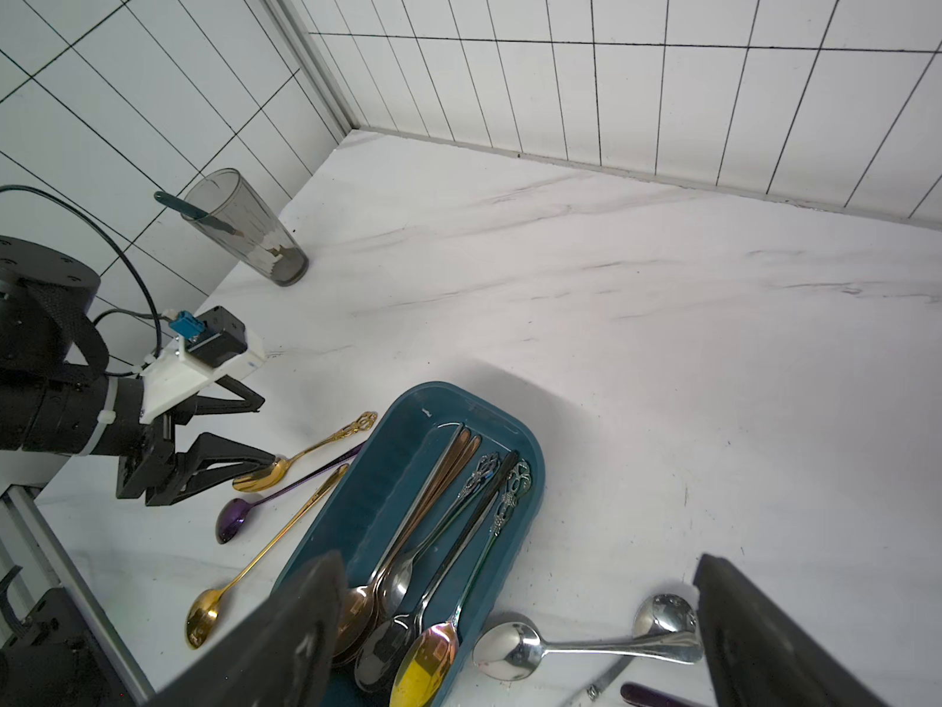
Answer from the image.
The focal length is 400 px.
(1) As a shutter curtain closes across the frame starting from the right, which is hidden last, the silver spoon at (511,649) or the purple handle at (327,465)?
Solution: the purple handle
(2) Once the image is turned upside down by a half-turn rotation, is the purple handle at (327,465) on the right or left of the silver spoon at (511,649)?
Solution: right
